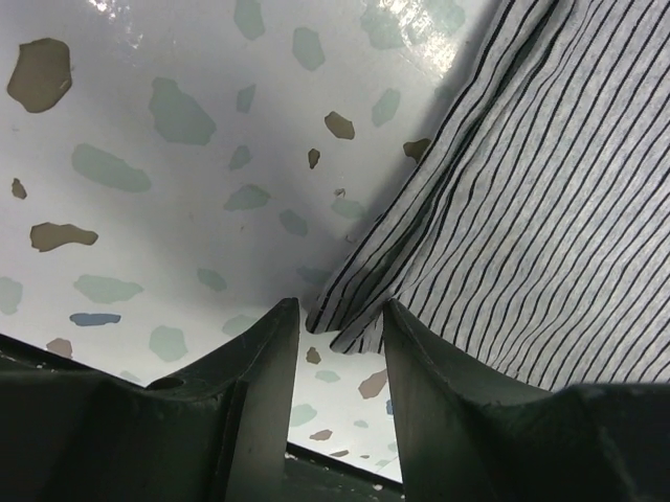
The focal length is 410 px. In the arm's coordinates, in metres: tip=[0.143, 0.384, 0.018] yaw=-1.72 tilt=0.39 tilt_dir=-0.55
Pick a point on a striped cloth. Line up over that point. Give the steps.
Striped cloth: pixel (521, 241)
Spot straight below the gripper: (338, 301)
Error right in the picture: about 0.068 m
Error up in the picture: about 0.021 m
Picture right, in the arm's axes = (cos(yaw), sin(yaw)) = (cos(-1.72), sin(-1.72)) = (-0.149, -0.989)
Picture up, in the arm's axes = (-sin(yaw), cos(yaw)) = (0.989, -0.149)
Move = error right * picture right + error up * picture up = 0.068 * (-0.149, -0.989) + 0.021 * (0.989, -0.149) = (0.011, -0.070) m
Goal = tip + move = (0.143, 0.384) + (0.011, -0.070) = (0.154, 0.314) m
Length of the move = sqrt(0.011^2 + (-0.070)^2) = 0.071 m
Lined up to begin with (within 0.02 m)? 0.071 >= 0.02, so no
